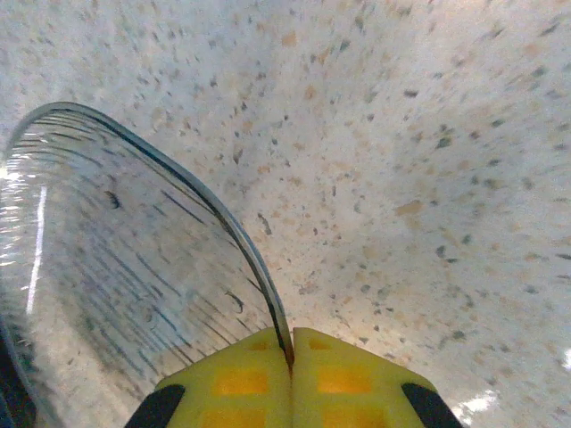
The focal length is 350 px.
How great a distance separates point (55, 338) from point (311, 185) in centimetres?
15.3

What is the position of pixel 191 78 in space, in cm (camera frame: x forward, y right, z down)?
(11.9, -3.3, -4.7)

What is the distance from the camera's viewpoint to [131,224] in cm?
13.7

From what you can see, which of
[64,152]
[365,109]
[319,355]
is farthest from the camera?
[64,152]

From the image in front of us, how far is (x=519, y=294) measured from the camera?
0.295 ft

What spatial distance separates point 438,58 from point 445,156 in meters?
0.025

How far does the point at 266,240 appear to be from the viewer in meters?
0.117

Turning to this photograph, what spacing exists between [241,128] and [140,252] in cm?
6.5

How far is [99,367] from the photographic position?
0.160 metres

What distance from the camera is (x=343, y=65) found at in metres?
0.099

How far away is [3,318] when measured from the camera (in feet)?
0.598

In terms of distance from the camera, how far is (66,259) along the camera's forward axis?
157 millimetres

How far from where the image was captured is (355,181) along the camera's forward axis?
102 mm

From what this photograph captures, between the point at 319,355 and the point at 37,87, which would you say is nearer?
the point at 319,355

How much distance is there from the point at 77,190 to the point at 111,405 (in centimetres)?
10.0

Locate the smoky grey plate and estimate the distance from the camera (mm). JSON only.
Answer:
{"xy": [116, 267], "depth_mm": 145}

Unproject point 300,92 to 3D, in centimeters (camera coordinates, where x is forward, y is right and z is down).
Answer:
(10.5, 0.4, -3.8)

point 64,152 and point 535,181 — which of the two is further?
point 64,152
